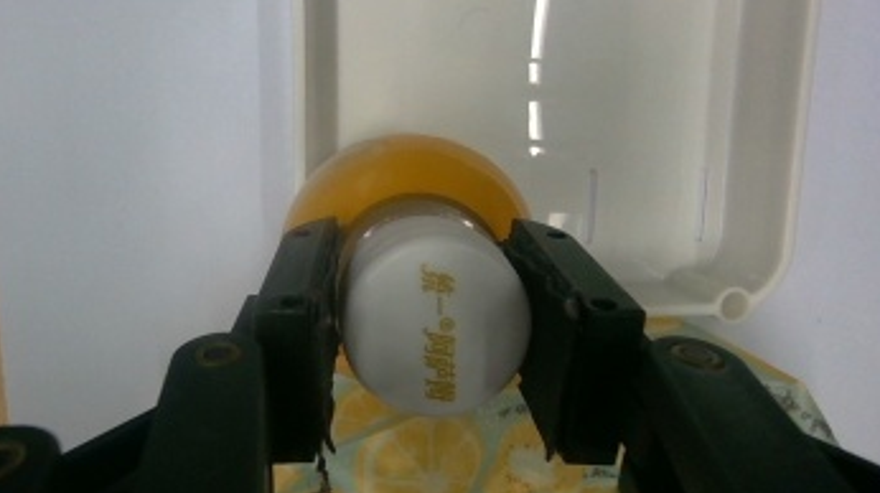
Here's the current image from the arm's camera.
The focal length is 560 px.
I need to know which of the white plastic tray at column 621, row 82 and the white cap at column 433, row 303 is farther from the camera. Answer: white plastic tray
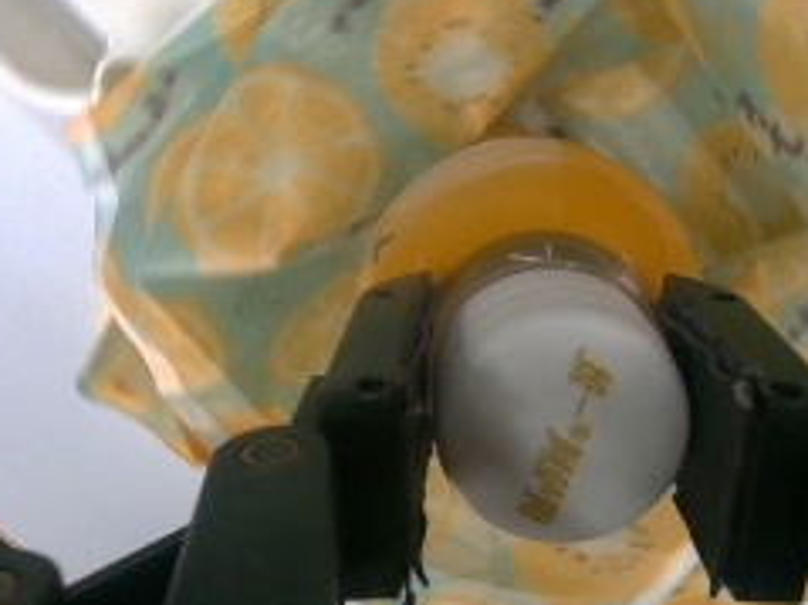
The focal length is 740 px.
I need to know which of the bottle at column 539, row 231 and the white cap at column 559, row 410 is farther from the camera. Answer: bottle
